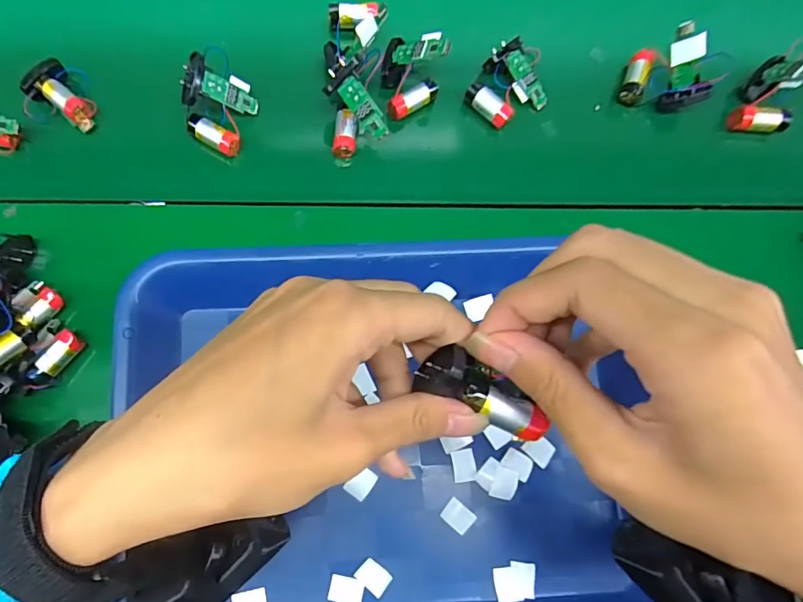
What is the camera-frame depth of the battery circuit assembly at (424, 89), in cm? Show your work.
Edge pixels: (395, 40), (395, 122)
True size across the line of sight ≈ 5.8 cm
Apparent size = 122 − 40 = 82 px
Focal length ≈ 480 px
Depth = focal length × true size / apparent size = 480 × 5.8 / 82 = 34.0 cm
